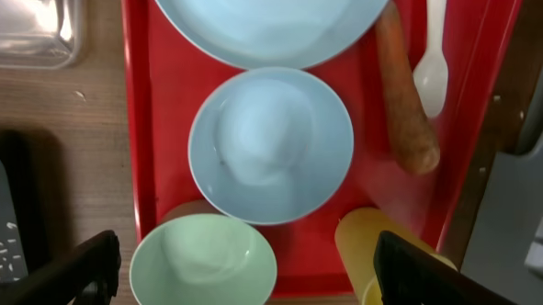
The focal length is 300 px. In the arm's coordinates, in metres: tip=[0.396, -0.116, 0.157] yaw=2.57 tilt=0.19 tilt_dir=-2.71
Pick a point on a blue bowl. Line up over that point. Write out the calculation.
Blue bowl: at (272, 144)
Going straight down, the gripper lands at: (229, 124)
Error right in the picture ~ 0.038 m
Error up in the picture ~ -0.018 m
Picture right, in the arm's axes = (cos(yaw), sin(yaw)) = (cos(2.57), sin(2.57)) = (-0.841, 0.541)
Picture up, in the arm's axes = (-sin(yaw), cos(yaw)) = (-0.541, -0.841)
Move = error right * picture right + error up * picture up = 0.038 * (-0.841, 0.541) + (-0.018) * (-0.541, -0.841) = (-0.022, 0.036) m
Goal = tip + move = (0.396, -0.116) + (-0.022, 0.036) = (0.374, -0.080) m
Distance to move = sqrt((-0.022)**2 + 0.036**2) = 0.042 m
Lined up before the move (within 0.02 m)? 0.042 >= 0.02, so no
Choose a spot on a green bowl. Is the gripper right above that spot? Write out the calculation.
Green bowl: at (204, 264)
Going straight down, the gripper lands at: (229, 124)
Error right in the picture ~ -0.024 m
Error up in the picture ~ -0.142 m
Picture right, in the arm's axes = (cos(yaw), sin(yaw)) = (cos(2.57), sin(2.57)) = (-0.841, 0.541)
Picture up, in the arm's axes = (-sin(yaw), cos(yaw)) = (-0.541, -0.841)
Move = error right * picture right + error up * picture up = -0.024 * (-0.841, 0.541) + (-0.142) * (-0.541, -0.841) = (0.097, 0.106) m
Goal = tip + move = (0.396, -0.116) + (0.097, 0.106) = (0.493, -0.010) m
Distance to move = sqrt(0.097**2 + 0.106**2) = 0.144 m
Lined up (within 0.02 m)? 0.144 >= 0.02, so no
